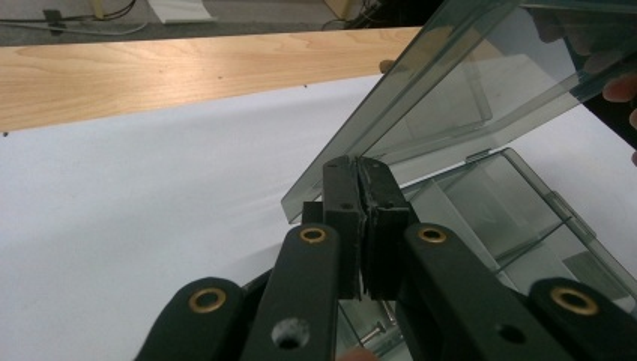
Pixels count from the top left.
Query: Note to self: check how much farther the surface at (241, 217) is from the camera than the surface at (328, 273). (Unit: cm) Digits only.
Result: 13.6
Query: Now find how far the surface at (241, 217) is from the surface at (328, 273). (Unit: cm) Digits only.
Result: 14.4
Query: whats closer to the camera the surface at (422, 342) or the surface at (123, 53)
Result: surface at (422, 342)
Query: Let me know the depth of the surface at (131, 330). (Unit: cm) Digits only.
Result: 14.7
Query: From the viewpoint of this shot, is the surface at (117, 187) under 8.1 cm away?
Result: no
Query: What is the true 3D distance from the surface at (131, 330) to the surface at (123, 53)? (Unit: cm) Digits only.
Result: 22.7
